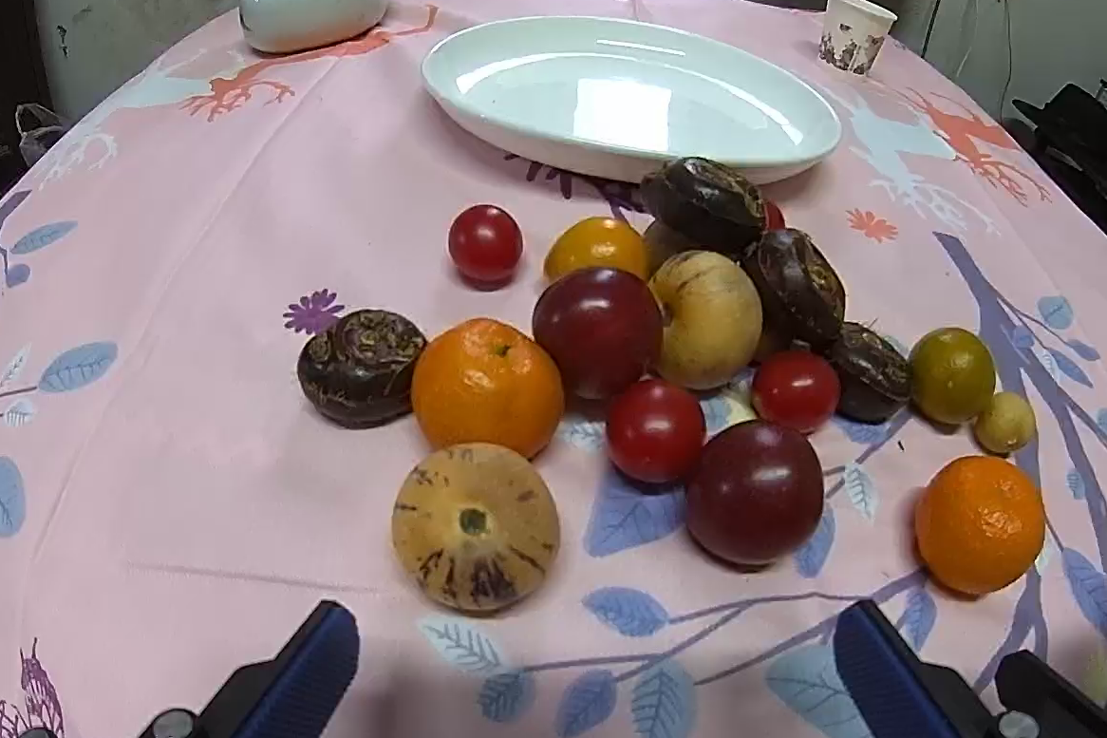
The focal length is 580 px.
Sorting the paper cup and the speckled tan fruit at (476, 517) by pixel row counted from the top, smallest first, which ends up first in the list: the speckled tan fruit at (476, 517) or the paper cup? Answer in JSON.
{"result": "the paper cup"}
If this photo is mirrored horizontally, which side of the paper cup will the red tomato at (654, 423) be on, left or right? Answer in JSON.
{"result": "right"}
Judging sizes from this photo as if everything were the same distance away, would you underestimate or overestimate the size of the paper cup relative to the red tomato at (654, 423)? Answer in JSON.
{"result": "underestimate"}
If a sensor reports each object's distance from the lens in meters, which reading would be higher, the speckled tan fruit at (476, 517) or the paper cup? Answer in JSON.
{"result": "the paper cup"}
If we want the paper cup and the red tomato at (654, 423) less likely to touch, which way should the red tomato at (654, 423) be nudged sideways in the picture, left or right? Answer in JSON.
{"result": "left"}
